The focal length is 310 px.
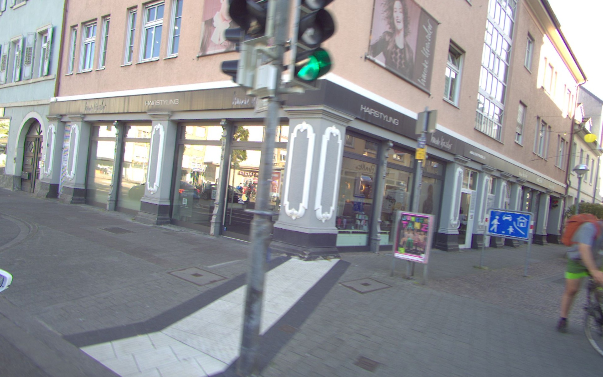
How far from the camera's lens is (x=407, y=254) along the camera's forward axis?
235 inches

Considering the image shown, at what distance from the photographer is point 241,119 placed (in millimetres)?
8008

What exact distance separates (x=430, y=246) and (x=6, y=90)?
20323 mm

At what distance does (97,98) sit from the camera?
36.1 feet

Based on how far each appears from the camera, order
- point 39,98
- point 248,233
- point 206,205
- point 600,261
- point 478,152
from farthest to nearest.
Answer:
point 39,98, point 478,152, point 206,205, point 248,233, point 600,261

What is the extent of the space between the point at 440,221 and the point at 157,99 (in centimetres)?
1004

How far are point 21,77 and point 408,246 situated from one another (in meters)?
18.5

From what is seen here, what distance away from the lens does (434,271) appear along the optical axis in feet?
22.6

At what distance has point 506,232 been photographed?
26.5ft

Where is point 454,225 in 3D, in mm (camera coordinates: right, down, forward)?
(5413, 973, 11068)

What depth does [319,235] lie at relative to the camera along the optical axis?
22.1 ft

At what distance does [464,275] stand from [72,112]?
46.6 feet

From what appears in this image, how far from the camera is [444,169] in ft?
35.8

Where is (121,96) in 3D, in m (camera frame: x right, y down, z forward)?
(-6.00, -3.20, 10.24)

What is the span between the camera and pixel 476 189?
12419mm

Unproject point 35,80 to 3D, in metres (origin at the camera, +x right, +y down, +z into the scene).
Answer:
(-11.82, -4.94, 13.66)

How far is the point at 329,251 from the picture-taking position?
22.7 ft

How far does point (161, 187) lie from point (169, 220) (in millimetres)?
976

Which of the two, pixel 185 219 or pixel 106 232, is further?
pixel 185 219

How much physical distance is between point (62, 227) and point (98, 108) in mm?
5206

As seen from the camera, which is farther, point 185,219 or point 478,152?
point 478,152

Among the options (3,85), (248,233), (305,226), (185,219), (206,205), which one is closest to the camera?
(305,226)

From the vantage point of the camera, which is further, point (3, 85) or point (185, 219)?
point (3, 85)
